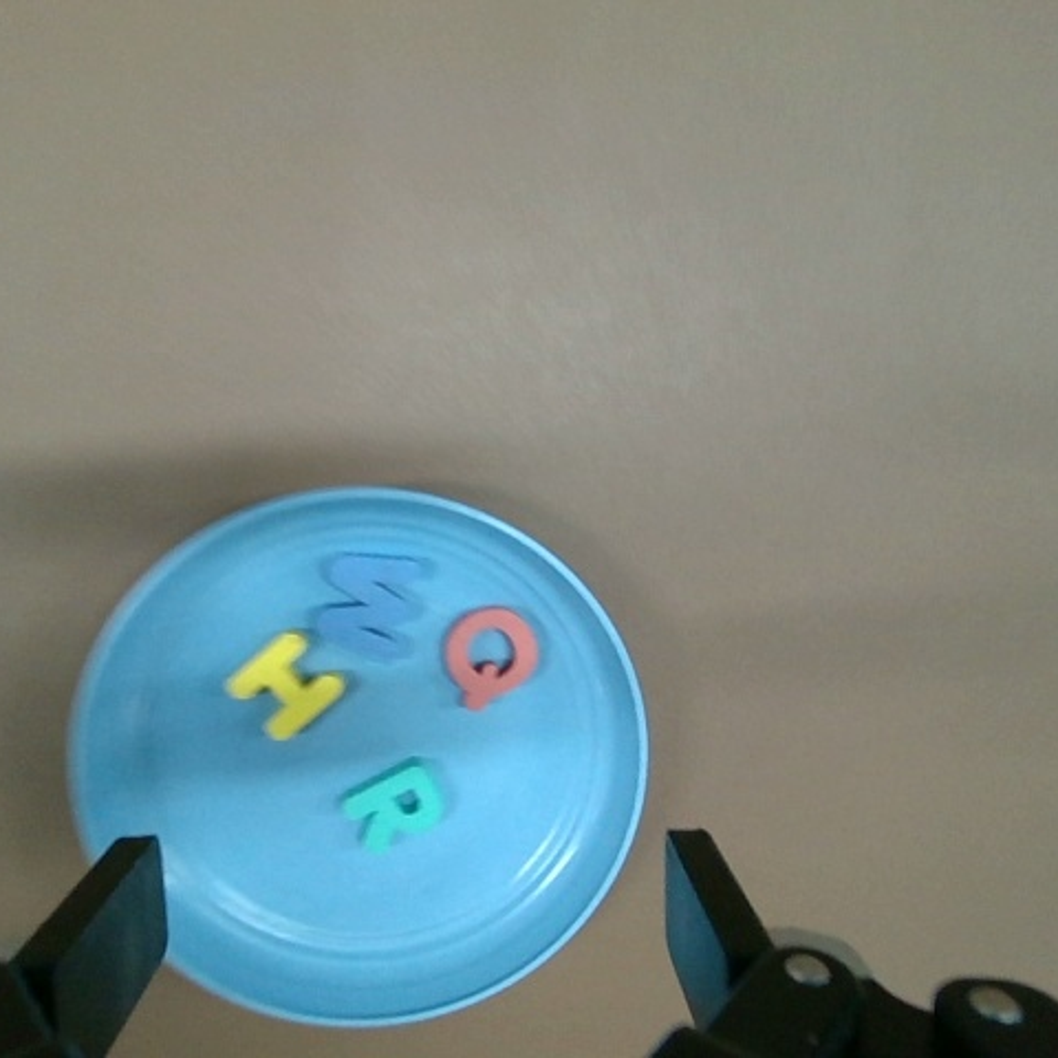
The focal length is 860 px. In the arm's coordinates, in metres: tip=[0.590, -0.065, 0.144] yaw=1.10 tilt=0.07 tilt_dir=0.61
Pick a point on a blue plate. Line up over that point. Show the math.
Blue plate: at (203, 818)
Where the gripper would land: (411, 636)
Gap right in the image ≈ -0.078 m
Gap up in the image ≈ -0.065 m
Image right, in the arm's axes = (cos(yaw), sin(yaw)) = (cos(1.10), sin(1.10)) = (0.454, 0.891)
Image up, in the arm's axes = (-sin(yaw), cos(yaw)) = (-0.891, 0.454)
Move = gap right × image right + gap up × image up = -0.078 × (0.454, 0.891) + (-0.065) × (-0.891, 0.454) = (0.023, -0.099) m
Target = tip + move = (0.590, -0.065) + (0.023, -0.099) = (0.613, -0.164) m
Distance to move = √(0.023² + (-0.099)²) = 0.102 m
Lined up to begin with (within 0.02 m)? 0.102 ≥ 0.02, so no
